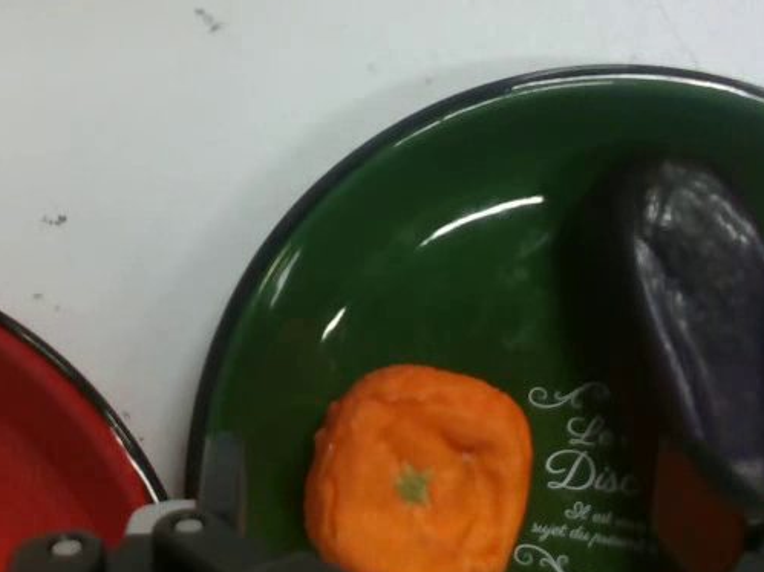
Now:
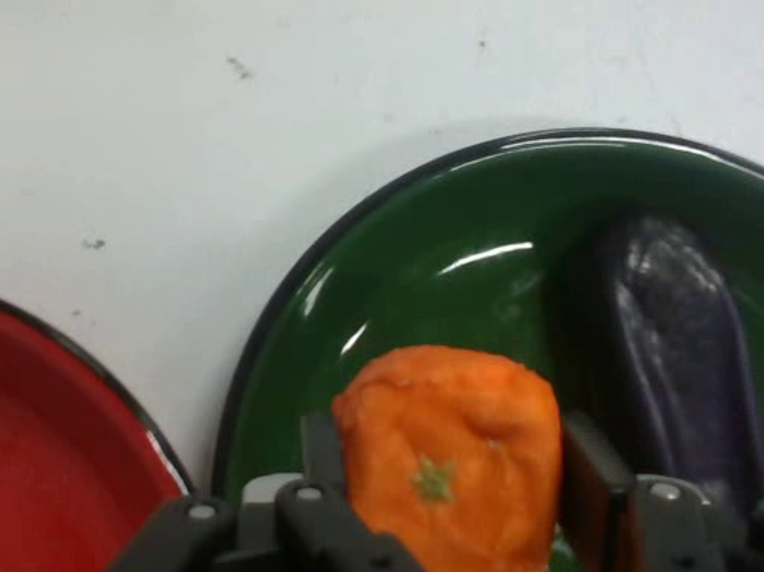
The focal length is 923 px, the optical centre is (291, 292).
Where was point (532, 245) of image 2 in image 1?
[540, 199]
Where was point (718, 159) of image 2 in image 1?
[746, 95]
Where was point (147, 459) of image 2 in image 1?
[112, 459]
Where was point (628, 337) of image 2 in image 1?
[649, 299]
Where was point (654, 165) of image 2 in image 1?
[673, 104]
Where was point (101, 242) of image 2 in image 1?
[63, 217]
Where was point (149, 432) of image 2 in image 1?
[113, 429]
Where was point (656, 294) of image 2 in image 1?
[679, 249]
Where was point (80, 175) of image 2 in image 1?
[36, 145]
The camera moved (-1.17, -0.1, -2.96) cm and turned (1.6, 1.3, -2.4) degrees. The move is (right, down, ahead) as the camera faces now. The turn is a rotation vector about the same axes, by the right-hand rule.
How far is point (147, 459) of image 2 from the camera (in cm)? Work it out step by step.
In image 1: (112, 459)
Lens distortion: small
Corrected for the turn = (112, 459) rotated by (-1.6, -1.3, 2.4) degrees = (82, 478)
Disparity in x = 82 - 147 = -65 px
Pixels from centre = 82 - 291 = -209 px
Depth = (focal length * move right - pixels from centre * move ahead) / disparity = (923 * (-1.17) - (-209) * (-2.96)) / (-65) = (-1079.91 - 618.64) / (-65) = -1698.55 / (-65) = 26.1 cm
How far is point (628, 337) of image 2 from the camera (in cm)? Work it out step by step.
In image 1: (649, 299)
Lens distortion: small
Corrected for the turn = (649, 299) rotated by (-1.6, -1.3, 2.4) degrees = (624, 339)
Disparity in x = 624 - 628 = -4 px, too small to triangulate
Depth ≈ 27.1 cm
